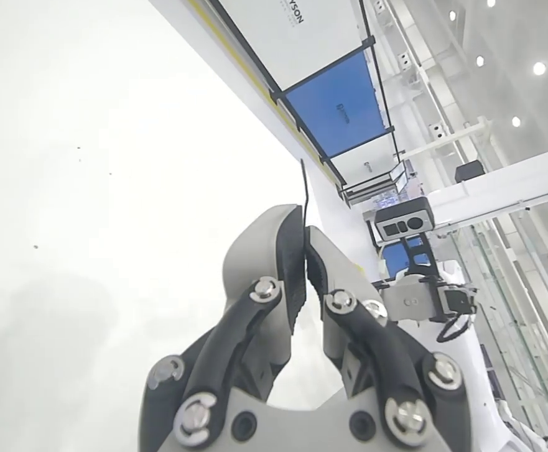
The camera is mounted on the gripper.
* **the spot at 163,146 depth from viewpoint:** 320 millimetres
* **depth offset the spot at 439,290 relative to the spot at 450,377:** 206 millimetres
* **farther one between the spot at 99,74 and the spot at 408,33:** the spot at 408,33
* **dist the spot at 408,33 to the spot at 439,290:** 5522 millimetres
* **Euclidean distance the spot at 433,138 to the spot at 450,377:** 4859 millimetres
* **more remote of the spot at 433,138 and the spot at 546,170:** the spot at 433,138
